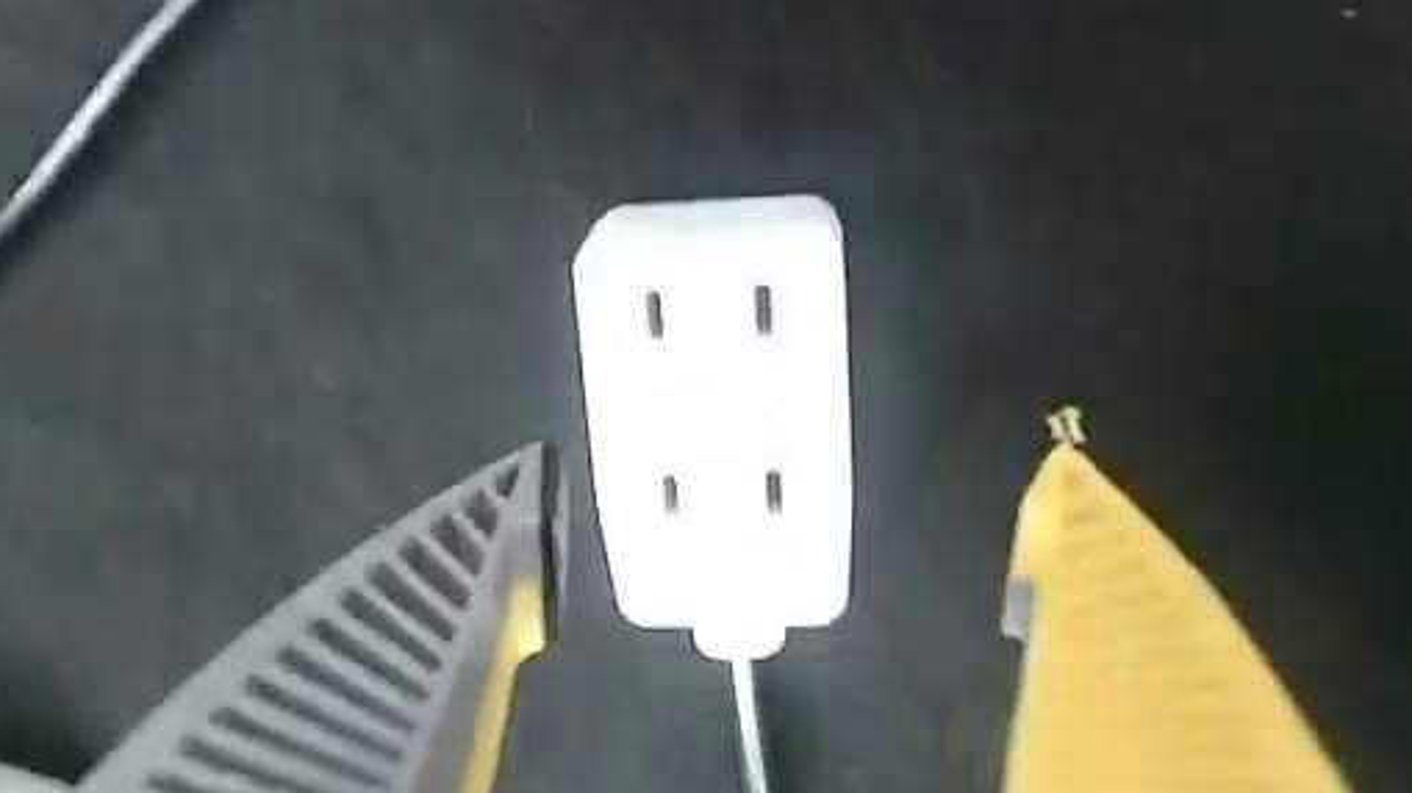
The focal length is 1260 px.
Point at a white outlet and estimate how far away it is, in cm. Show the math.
Location: (708, 336)
Edge pixels: (590, 437), (850, 422)
Size in the image = sqrt((850 - 590)**2 + (437 - 422)**2) = 260 px
Real size ~ 2.9 cm
Depth = focal length * real size / size in the image = 1260 * 2.9 / 260 = 14.1 cm
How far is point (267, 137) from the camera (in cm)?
16.8
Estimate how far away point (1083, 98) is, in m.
0.15
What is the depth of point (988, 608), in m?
0.17
